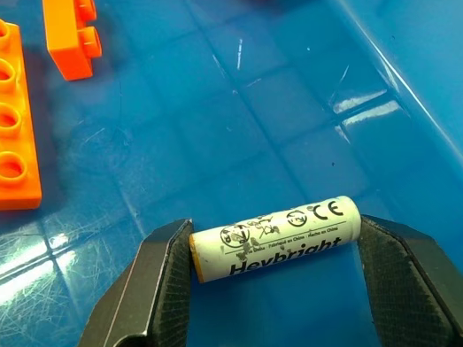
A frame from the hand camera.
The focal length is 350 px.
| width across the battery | 1.4 cm |
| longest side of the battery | 4.9 cm |
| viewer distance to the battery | 9.7 cm |
